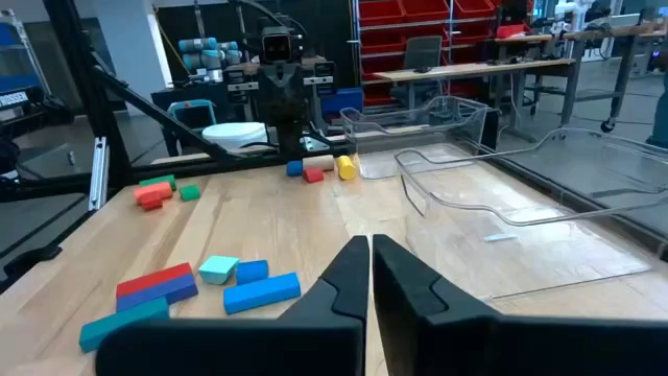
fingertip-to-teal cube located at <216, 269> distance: 12.1 inches
